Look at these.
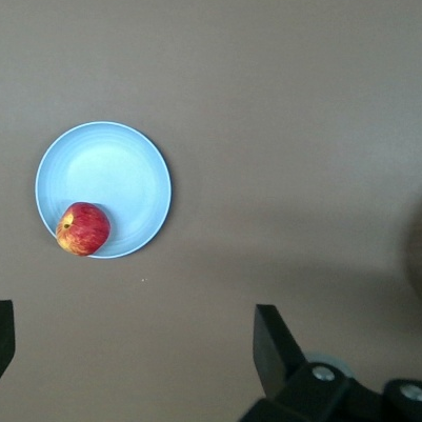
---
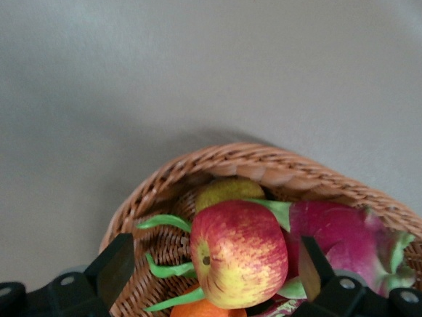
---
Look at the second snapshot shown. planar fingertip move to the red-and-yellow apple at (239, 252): Right by 0.014 m, down by 0.004 m.
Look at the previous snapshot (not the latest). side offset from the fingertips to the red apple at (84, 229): Left by 0.094 m.
